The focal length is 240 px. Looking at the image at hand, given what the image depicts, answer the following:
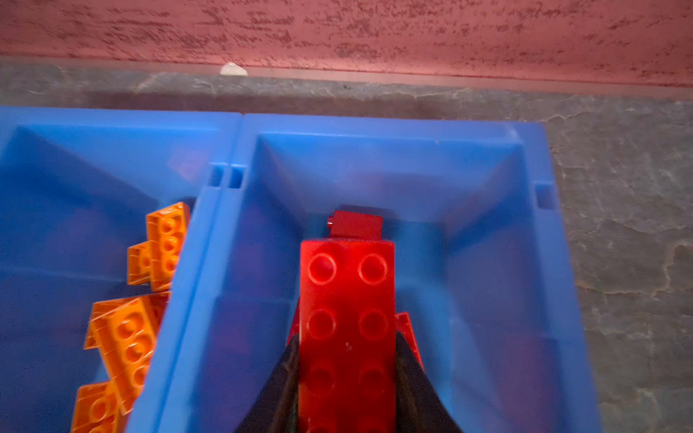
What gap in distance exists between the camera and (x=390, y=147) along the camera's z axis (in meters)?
0.125

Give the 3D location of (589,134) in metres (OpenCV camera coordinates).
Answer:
(0.238, -0.069, 0.233)

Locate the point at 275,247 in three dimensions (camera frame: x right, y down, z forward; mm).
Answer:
(-44, 22, 159)

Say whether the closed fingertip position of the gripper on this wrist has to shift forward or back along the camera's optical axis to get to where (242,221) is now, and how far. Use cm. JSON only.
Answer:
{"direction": "forward", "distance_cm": 2.3}

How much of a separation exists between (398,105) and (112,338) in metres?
0.308

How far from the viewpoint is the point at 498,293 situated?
0.126 m

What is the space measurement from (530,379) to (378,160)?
0.113m

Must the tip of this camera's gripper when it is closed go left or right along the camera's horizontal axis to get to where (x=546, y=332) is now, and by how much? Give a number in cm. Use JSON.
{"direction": "right", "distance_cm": 7.8}

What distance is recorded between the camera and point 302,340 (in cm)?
7.7

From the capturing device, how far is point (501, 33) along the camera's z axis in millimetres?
241

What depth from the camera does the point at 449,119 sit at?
0.825 feet

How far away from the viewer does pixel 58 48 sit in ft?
1.152

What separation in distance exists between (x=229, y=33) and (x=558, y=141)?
1.215 ft

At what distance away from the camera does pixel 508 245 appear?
11.9cm

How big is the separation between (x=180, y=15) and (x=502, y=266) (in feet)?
1.265

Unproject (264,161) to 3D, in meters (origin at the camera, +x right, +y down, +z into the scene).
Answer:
(-0.043, -0.026, 0.136)

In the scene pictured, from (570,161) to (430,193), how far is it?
6.58 inches

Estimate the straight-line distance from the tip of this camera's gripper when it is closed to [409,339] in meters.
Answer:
0.094

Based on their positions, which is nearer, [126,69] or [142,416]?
[142,416]

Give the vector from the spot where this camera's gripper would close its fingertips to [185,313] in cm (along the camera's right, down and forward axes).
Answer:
(-6.4, -1.1, 0.6)

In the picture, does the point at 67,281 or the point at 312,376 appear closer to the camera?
the point at 312,376

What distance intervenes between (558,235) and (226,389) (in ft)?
0.520

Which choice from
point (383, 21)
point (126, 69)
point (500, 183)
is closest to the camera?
point (500, 183)

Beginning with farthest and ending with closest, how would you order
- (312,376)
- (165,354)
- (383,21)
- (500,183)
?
1. (383,21)
2. (500,183)
3. (165,354)
4. (312,376)

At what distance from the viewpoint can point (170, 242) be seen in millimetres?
205

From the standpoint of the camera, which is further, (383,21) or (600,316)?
(383,21)

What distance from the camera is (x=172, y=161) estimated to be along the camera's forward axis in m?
0.163
